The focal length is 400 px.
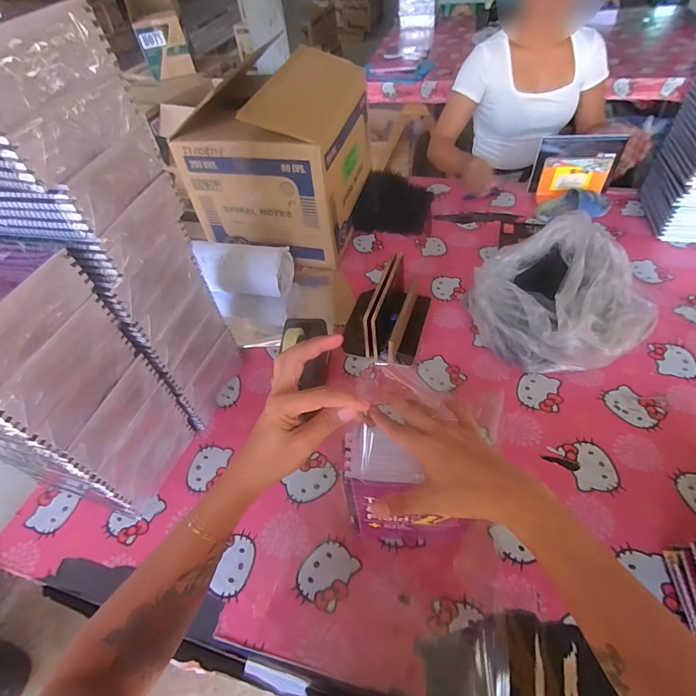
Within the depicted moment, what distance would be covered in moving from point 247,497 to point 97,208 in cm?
34.1

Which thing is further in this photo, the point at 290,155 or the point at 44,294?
the point at 290,155

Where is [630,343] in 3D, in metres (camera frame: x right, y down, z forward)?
(0.465, -0.007, 0.655)

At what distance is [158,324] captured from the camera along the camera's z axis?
564 mm

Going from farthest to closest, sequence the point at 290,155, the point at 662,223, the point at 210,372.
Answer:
the point at 662,223, the point at 290,155, the point at 210,372

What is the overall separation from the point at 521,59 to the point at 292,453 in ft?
4.297

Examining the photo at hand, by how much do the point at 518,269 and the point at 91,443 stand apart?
2.429 feet

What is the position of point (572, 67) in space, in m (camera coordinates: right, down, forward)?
(0.628, -0.785, 1.114)

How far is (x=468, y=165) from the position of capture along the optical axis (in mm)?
1039

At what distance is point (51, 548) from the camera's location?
23.96 inches

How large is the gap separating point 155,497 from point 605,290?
0.804 metres

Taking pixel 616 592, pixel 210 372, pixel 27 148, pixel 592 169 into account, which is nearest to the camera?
pixel 616 592

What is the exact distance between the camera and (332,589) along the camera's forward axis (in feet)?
1.771

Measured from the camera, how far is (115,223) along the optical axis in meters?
0.440

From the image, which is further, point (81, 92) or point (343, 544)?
point (343, 544)

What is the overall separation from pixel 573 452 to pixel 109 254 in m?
0.703

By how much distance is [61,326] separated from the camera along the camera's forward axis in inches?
16.48

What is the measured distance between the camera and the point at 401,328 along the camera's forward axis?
783 millimetres

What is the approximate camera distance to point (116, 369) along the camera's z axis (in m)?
0.504

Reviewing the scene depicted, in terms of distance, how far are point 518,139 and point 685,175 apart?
534 mm

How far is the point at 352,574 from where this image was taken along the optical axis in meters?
0.550

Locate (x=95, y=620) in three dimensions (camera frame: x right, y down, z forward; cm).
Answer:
(-21.7, 23.4, 34.2)

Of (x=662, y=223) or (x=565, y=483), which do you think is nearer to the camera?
(x=565, y=483)
